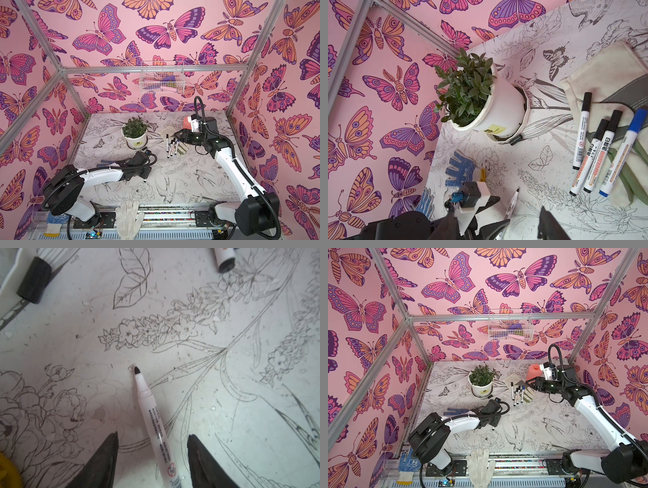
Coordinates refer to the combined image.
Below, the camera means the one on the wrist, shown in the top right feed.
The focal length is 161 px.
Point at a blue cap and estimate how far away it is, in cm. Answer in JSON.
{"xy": [638, 119], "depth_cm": 24.4}
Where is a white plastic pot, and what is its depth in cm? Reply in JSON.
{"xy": [502, 109], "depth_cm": 35.5}
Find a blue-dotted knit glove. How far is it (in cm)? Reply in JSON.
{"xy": [460, 168], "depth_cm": 55.4}
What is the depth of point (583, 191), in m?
0.290
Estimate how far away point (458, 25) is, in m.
0.648
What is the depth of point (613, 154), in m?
0.265
